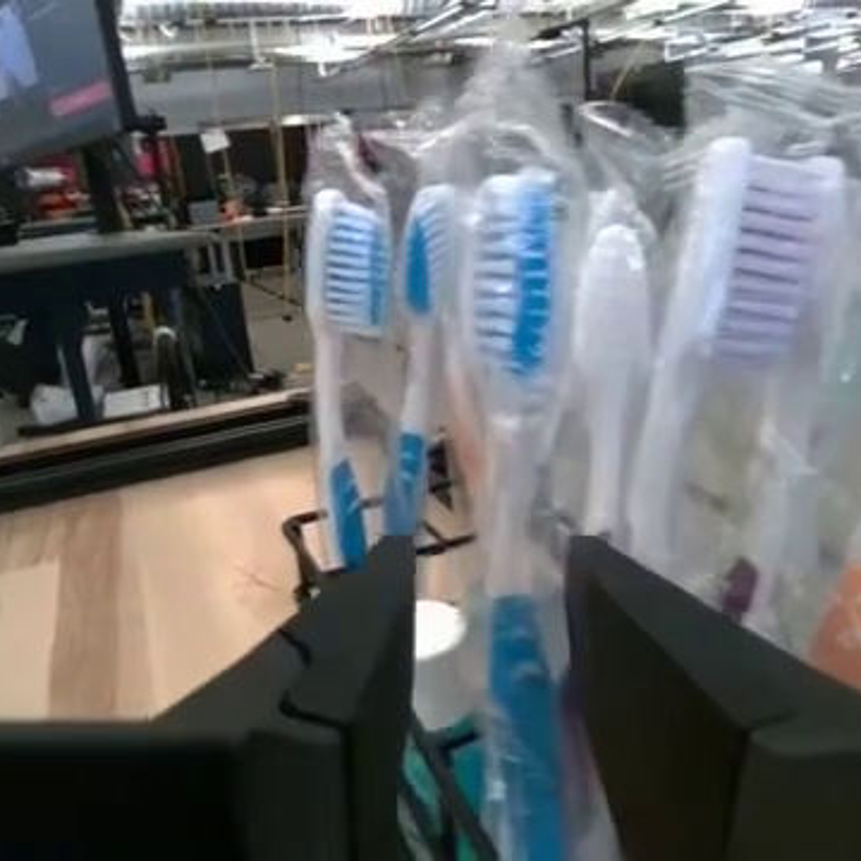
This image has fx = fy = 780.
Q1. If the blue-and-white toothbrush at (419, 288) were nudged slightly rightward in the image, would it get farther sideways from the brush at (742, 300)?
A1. No.

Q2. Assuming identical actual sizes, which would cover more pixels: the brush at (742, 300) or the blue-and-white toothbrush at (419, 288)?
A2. The brush.

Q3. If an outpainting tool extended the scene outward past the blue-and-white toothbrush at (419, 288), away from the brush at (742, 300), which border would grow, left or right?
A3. Left.

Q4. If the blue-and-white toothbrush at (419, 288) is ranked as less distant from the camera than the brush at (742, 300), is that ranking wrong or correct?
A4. Wrong.

